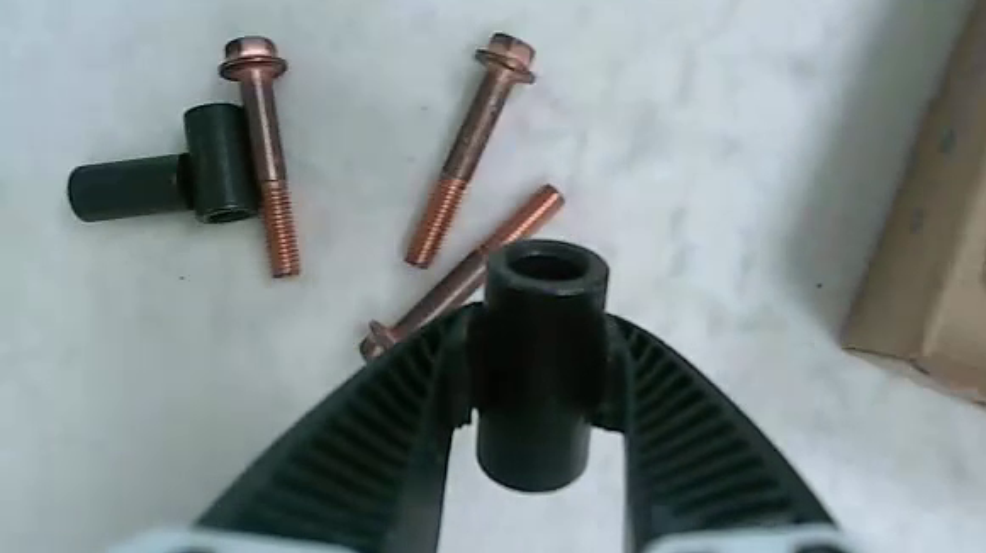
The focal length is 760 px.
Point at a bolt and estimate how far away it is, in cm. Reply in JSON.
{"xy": [506, 55], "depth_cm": 22.9}
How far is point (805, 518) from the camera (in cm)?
8.4
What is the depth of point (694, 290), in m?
0.234
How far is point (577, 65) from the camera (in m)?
0.242
